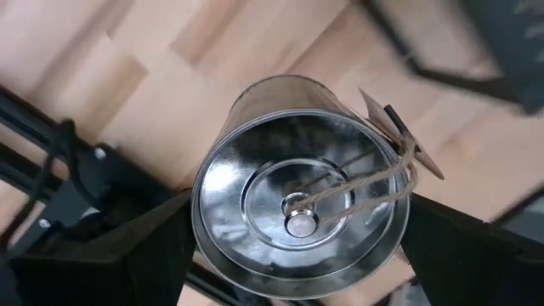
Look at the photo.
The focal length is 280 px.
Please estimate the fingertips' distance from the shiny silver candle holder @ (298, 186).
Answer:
approximately 0.9 in
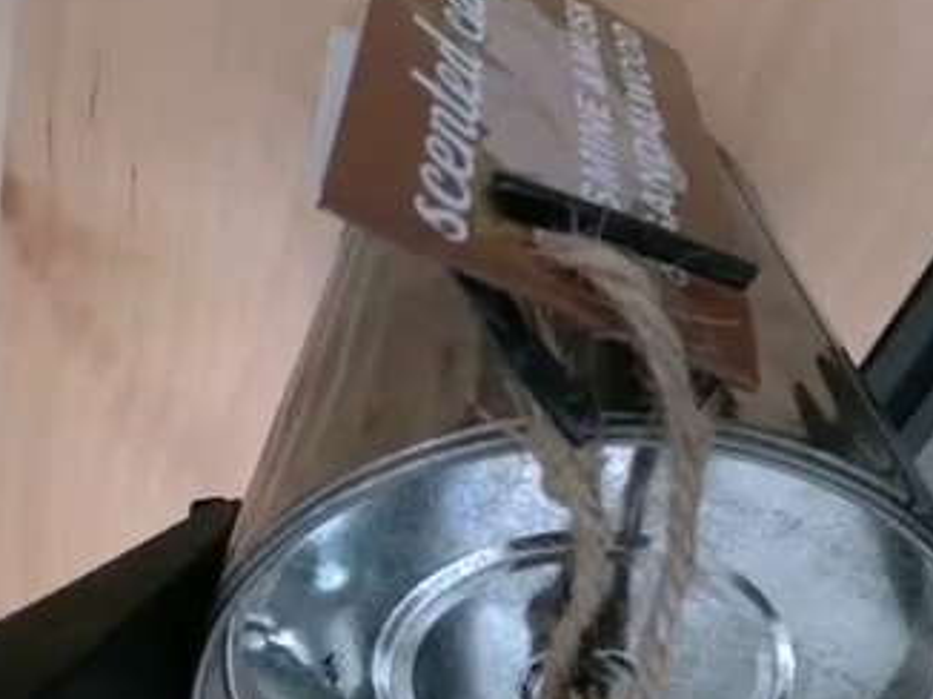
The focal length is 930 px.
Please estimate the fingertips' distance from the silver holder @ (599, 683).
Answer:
approximately 1.1 in
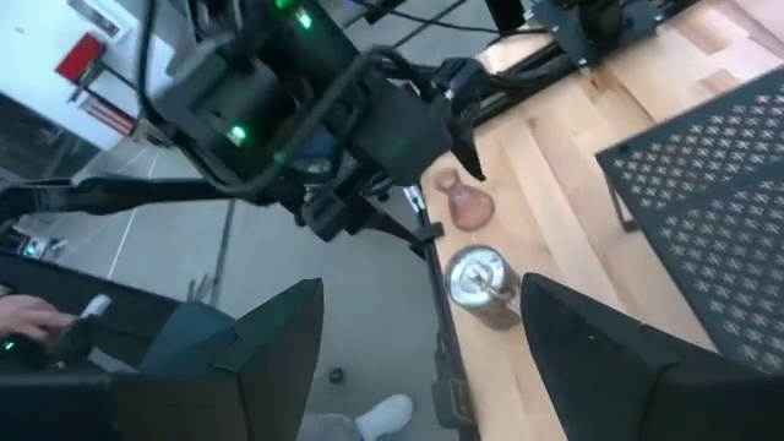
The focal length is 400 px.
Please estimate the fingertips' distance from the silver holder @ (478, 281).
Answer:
approximately 13.9 in
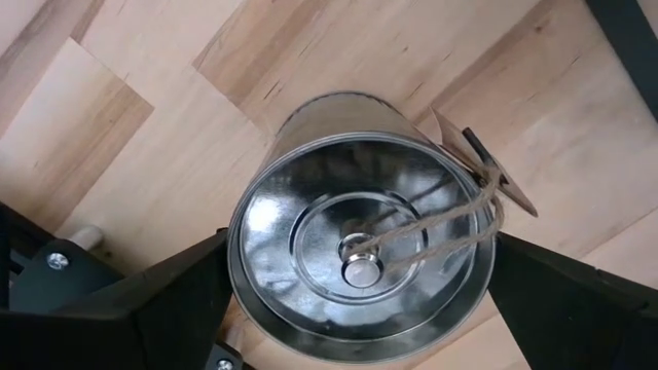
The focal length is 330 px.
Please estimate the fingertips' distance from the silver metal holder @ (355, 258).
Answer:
approximately 0.6 in
